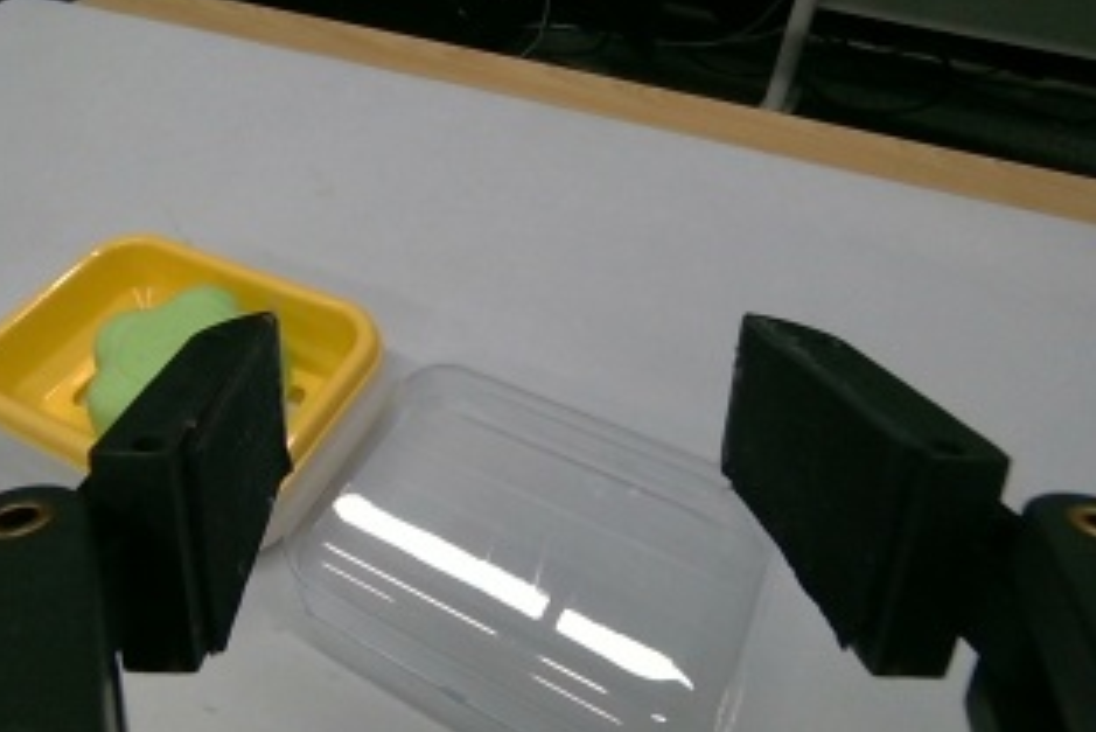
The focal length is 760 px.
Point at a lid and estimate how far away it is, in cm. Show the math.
Pixel: (540, 579)
Endpoints: (332, 504), (740, 661)
Span in the image = sqrt((740 - 332)^2 + (661 - 504)^2) = 437 px
Physical span ≈ 13.0 cm
Distance = focal length * physical span / span in the image = 760 * 13.0 / 437 = 22.6 cm
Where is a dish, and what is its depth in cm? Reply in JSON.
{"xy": [47, 358], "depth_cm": 28.0}
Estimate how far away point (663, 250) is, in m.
0.333
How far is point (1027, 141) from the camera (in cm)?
143.5
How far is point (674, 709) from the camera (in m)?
0.203
